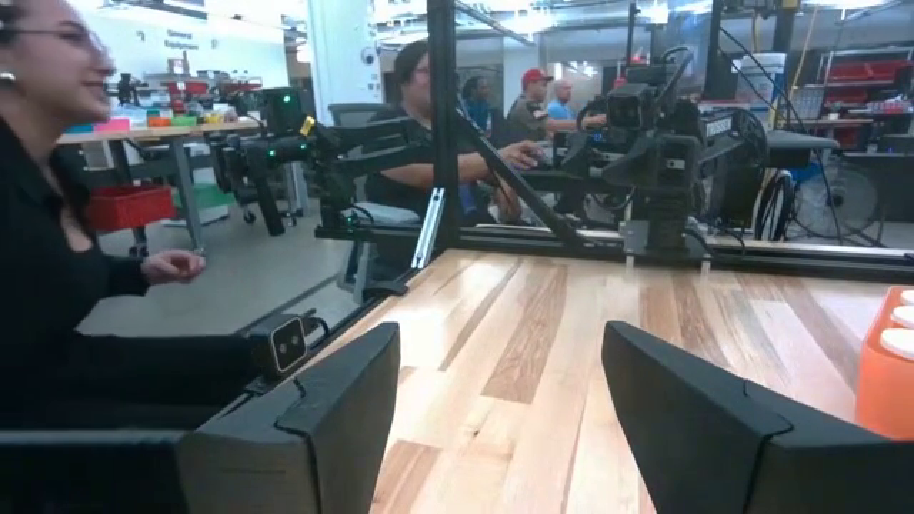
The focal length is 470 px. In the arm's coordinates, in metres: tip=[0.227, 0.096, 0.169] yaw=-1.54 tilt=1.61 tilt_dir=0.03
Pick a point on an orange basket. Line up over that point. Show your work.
Orange basket: at (887, 370)
Where the gripper would land: below the image
Offset right in the image ~ 0.313 m
Offset up in the image ~ 0.201 m
Image right, in the arm's axes = (cos(yaw), sin(yaw)) = (cos(-1.54), sin(-1.54)) = (0.031, -1.000)
Image up, in the arm's axes = (-sin(yaw), cos(yaw)) = (1.000, 0.031)
Move = offset right * image right + offset up * image up = 0.313 * (0.031, -1.000) + 0.201 * (1.000, 0.031) = (0.211, -0.307) m
Target = tip + move = (0.227, 0.096) + (0.211, -0.307) = (0.438, -0.211) m
Distance to move = sqrt(0.211**2 + (-0.307)**2) = 0.373 m
Lined up to begin with (within 0.02 m)? 0.373 >= 0.02, so no
